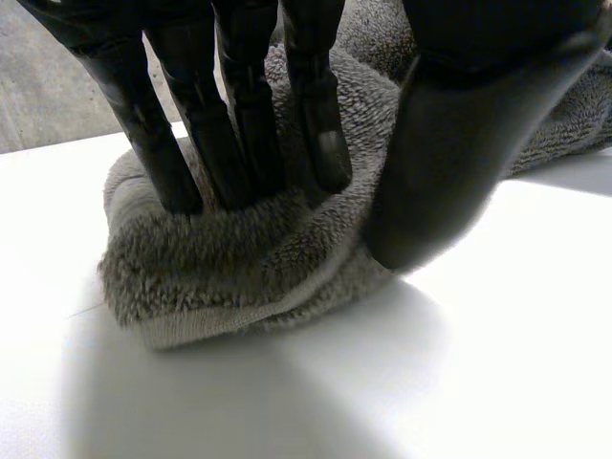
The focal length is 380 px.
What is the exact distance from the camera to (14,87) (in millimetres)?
510

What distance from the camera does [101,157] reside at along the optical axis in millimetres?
487

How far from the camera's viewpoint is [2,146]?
1.698 feet

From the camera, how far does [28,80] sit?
20.32 inches

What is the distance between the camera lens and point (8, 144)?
0.52 m

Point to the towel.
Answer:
[209, 268]

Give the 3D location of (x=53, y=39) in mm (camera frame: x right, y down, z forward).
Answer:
(-355, -270, 520)

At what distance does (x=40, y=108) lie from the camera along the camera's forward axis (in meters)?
0.53

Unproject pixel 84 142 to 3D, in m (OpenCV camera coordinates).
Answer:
(-0.330, -0.133, 0.552)

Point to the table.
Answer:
(459, 382)

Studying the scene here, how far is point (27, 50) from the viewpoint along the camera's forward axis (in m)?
0.51

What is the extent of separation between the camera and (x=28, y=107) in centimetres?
52.4
